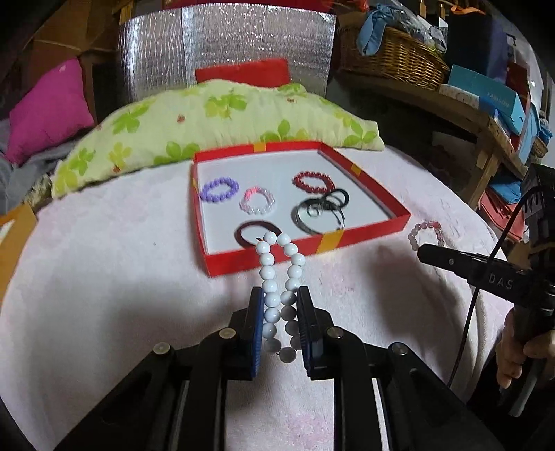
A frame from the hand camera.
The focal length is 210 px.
How distant is the surface at (257, 351) from the red tray at pixel (368, 232)?
Answer:
205 millimetres
From where the camera stands, is the surface at (369, 69) or the surface at (112, 313) closer?
Answer:
the surface at (112, 313)
Between the red tray at pixel (368, 232) and the surface at (400, 159), which is nearer the lens?
Answer:
the red tray at pixel (368, 232)
is the surface at (210, 331) nearer to camera compared to the pink cover at pixel (104, 264)
Answer yes or no.
Answer:
yes
What's the as-the-crow-flies distance from the surface at (112, 313) to the pink cover at pixel (104, 264)?
Answer:
74 millimetres
How do the surface at (138, 248) and the surface at (223, 101) compare, which is closer to the camera?
Answer:
the surface at (138, 248)
